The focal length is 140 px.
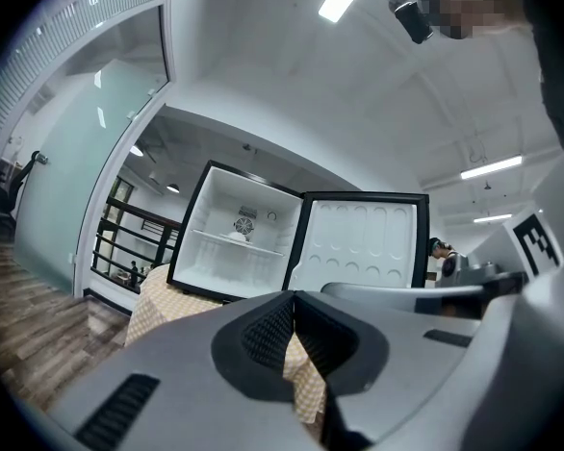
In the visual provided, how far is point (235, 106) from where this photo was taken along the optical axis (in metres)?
1.43

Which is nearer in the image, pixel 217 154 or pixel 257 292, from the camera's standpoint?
pixel 257 292

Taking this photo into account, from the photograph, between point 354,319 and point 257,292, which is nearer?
point 354,319

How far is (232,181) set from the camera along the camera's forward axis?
543mm

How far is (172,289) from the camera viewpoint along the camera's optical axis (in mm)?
412

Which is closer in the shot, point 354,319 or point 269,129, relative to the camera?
point 354,319

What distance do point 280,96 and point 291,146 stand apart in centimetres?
94.3

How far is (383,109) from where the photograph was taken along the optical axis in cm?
178.5

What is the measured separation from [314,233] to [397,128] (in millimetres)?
3183

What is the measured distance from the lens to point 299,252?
47.9 centimetres

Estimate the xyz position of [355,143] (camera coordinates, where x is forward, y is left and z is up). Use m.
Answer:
(2.112, -1.251, 1.405)

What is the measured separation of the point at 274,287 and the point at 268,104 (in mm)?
2162

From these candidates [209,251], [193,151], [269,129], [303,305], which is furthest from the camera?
[193,151]

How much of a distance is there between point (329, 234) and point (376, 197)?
18.8 cm

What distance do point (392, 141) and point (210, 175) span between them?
11.328 ft

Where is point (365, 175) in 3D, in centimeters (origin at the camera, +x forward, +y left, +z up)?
(210.8, -136.7, 82.6)

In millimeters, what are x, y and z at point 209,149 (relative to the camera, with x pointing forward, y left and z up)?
(2973, 1708, 1761)

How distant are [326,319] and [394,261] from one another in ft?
1.24

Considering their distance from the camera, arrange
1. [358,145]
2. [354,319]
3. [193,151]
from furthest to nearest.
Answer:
[193,151] → [358,145] → [354,319]

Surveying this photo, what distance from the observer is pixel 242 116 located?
4.733ft

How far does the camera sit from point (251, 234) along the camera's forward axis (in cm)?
69.6

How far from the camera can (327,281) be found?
0.41 meters

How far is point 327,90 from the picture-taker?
1.90m
